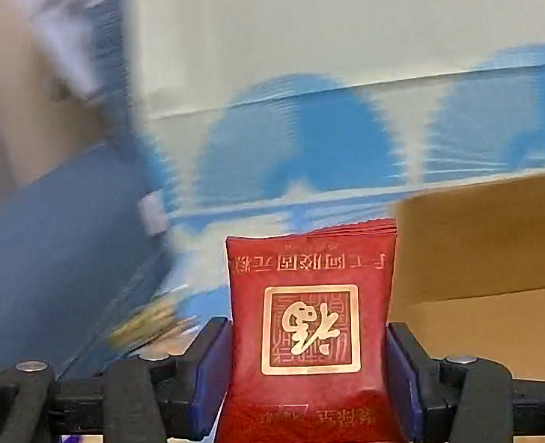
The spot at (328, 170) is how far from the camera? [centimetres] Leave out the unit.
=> 69.7
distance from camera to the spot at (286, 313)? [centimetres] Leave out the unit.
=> 13.7
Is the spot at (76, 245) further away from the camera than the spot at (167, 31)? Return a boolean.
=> false
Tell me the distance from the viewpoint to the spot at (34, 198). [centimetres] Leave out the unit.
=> 62.0
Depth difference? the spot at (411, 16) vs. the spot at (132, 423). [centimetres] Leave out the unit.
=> 54.9
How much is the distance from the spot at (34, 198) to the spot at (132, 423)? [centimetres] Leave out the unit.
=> 60.6
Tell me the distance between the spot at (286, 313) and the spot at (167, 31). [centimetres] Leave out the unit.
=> 65.8
